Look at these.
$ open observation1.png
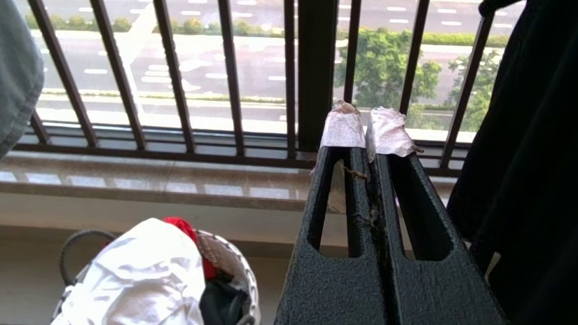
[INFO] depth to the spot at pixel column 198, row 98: 1271 mm
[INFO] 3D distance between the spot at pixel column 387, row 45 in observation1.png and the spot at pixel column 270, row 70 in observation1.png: 310 mm
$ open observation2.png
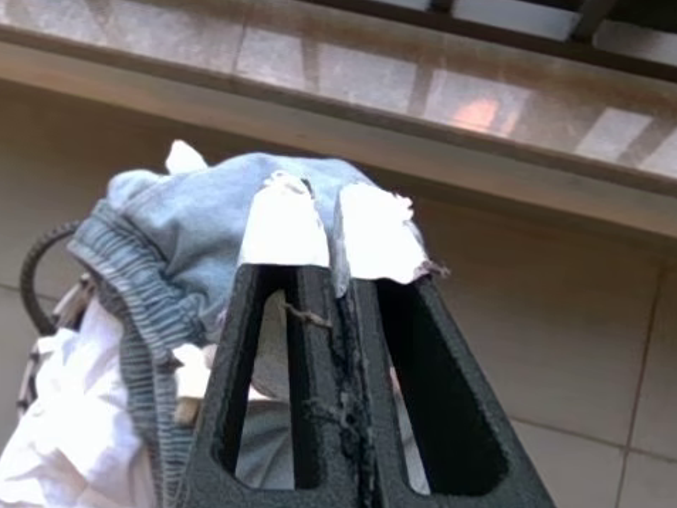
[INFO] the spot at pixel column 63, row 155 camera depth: 1135 mm
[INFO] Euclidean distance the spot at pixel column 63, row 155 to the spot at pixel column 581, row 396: 696 mm
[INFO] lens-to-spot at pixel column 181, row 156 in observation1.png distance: 1342 mm
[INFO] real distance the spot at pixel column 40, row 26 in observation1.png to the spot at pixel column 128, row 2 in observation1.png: 242 mm
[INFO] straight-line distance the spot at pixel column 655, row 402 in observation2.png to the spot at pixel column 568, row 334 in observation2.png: 123 mm
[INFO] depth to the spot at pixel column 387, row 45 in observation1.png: 1044 mm
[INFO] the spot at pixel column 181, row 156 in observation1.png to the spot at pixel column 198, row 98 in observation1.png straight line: 185 mm
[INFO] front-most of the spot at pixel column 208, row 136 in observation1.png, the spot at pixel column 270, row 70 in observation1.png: the spot at pixel column 270, row 70 in observation1.png
